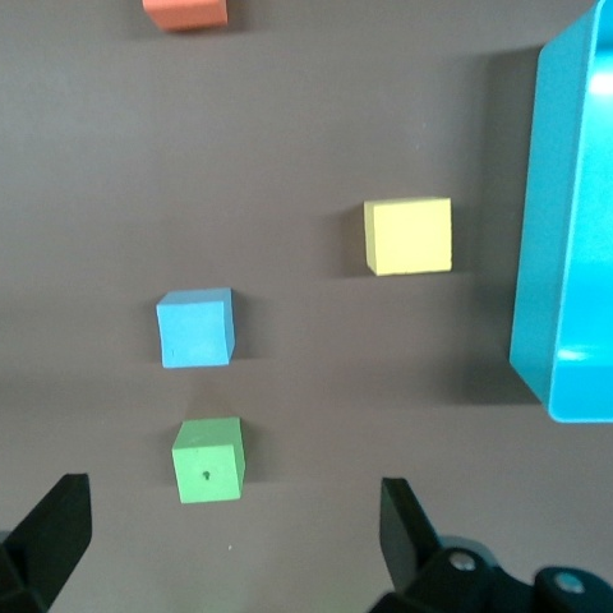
<question>which way to nudge the arm for the orange cube seen at [180, 19], left or right</question>
<answer>left</answer>
<question>From the tips of the fingers, how far forward along the approach axis is the orange cube seen at [180, 19]? Answer in cm.</question>
<answer>28.2 cm</answer>
